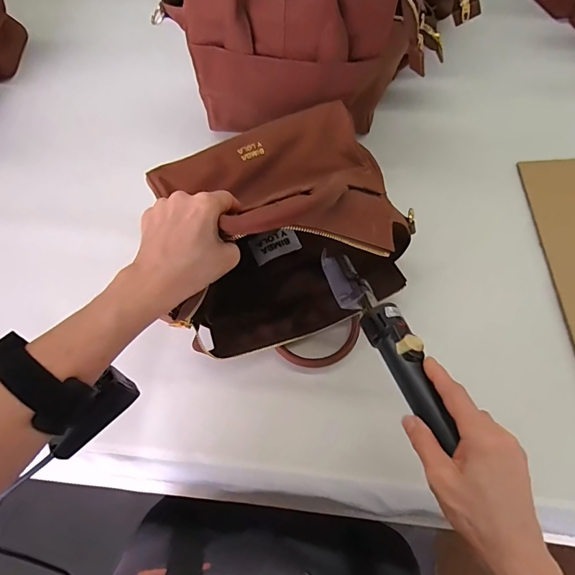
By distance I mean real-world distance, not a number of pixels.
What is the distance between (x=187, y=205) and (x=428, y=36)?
43.6 centimetres

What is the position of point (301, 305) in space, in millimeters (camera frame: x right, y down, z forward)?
(16, 21, 463)

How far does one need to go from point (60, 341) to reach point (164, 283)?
7.7 cm

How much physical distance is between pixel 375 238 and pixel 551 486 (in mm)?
315

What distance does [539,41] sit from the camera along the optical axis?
2.153 ft

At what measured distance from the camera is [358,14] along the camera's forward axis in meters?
0.41

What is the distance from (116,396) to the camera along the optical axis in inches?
12.47

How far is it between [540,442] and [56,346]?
46.5 cm

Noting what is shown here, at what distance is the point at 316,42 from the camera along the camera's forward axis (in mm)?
440

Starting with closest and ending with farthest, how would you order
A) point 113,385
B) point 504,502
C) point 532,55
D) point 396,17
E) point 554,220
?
point 504,502
point 113,385
point 396,17
point 554,220
point 532,55

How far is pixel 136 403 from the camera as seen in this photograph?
445 millimetres

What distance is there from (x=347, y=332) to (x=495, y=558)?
0.24 meters

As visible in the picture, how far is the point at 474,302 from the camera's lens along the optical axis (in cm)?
48.7

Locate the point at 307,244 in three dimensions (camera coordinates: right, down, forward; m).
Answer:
(0.026, -0.053, 0.501)

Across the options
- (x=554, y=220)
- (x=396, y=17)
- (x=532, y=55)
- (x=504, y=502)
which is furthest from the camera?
(x=532, y=55)

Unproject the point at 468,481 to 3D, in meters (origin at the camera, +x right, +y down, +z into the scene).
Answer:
(0.119, 0.128, 0.264)

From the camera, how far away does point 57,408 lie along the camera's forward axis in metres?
0.26

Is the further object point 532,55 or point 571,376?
point 532,55

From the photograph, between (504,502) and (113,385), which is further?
(113,385)

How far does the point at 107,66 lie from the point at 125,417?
0.61 metres

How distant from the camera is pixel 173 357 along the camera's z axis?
45.5 centimetres

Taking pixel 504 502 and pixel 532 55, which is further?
pixel 532 55

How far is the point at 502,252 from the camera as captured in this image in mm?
503
